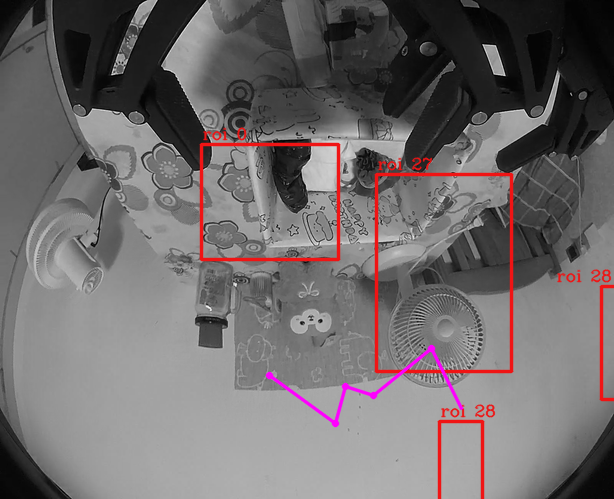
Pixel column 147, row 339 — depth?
About 19.2 inches
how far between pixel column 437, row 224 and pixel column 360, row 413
About 18.9 inches
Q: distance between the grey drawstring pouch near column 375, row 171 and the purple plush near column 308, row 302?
About 12.5 inches
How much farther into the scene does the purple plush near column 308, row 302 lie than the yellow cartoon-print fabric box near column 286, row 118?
About 12.6 inches
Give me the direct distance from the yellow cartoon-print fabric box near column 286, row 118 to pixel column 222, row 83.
About 4.0 inches
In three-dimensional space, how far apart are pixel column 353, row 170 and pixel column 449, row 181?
About 4.7 inches
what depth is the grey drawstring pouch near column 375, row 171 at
About 10.3 inches
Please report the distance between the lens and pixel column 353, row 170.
About 11.1 inches
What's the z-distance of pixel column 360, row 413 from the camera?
About 17.7 inches
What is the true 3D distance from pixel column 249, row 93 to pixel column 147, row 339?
About 25.1 inches
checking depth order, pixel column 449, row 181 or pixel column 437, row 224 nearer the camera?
Pixel column 449, row 181
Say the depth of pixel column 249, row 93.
About 8.2 inches
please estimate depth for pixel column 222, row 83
About 7.6 inches
